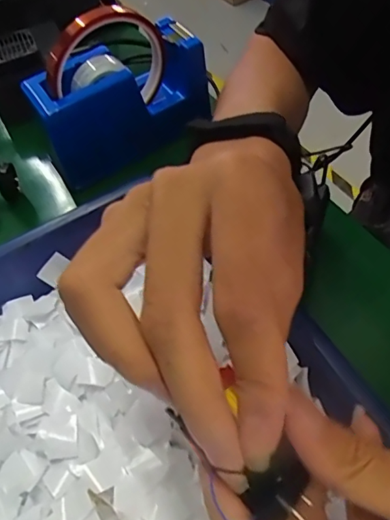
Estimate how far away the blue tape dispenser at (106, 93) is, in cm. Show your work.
Edges: (43, 127), (202, 43)
Actual span ≈ 13.2 cm
Apparent span = √((202 − 43)² + (127 − 43)²) = 180 px
Focal length ≈ 480 px
Distance = focal length × actual span ÷ apparent span = 480 × 13.2 ÷ 180 = 35.2 cm
